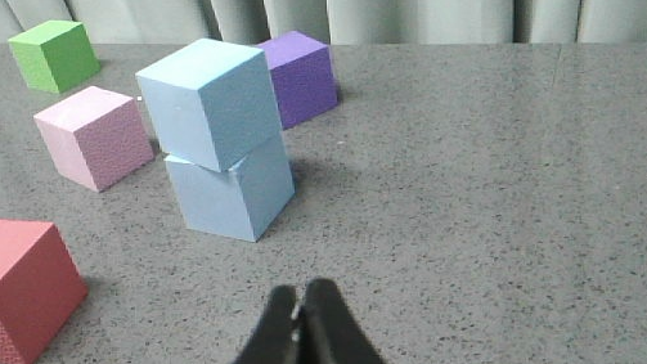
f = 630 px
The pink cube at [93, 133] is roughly 8.4 cm across.
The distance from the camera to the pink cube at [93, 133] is 50.5 cm.
